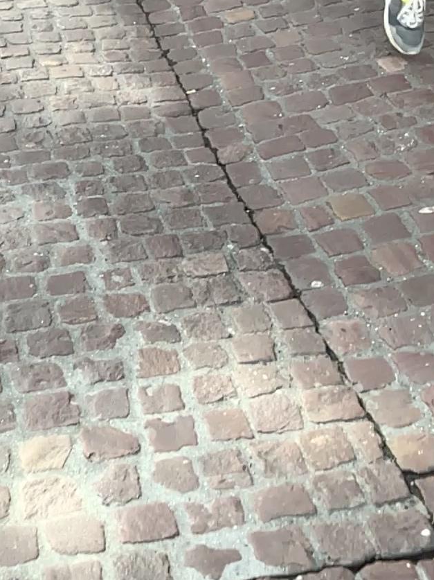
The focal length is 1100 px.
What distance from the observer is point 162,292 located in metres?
2.41

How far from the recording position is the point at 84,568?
1.79 meters

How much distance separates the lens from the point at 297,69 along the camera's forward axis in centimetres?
328

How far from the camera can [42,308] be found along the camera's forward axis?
2.34 metres

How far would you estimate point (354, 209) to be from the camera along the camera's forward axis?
267cm

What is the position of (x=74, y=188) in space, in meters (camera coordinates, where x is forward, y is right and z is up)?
(2.75, -0.36, 0.25)

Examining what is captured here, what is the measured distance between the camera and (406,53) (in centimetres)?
328

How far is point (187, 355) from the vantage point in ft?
7.33

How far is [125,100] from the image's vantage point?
3.16 meters

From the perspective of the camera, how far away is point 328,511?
1.91 m

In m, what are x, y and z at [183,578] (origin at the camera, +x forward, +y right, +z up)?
(1.78, -0.06, -0.46)

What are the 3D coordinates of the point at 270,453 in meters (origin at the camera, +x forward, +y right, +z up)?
(2.02, 0.10, -0.29)
